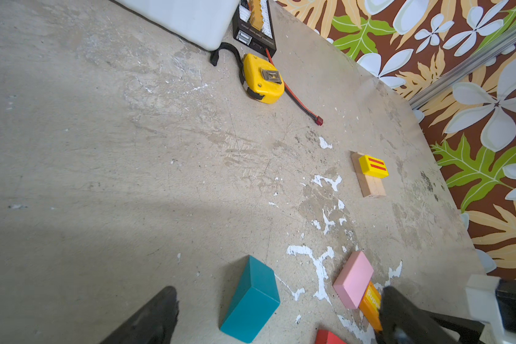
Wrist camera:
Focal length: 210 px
So is the pink block at pixel (351, 283) left of the fingers, or right of them? Answer in a sentence.
To line up with the pink block at pixel (351, 283), the gripper must shift right.

Estimate how much forward motion is left before the fingertips draw level with the pink block at pixel (351, 283). Answer in a sentence.
Along where the gripper points, the separation between its tips and the pink block at pixel (351, 283) is 9.9 centimeters.

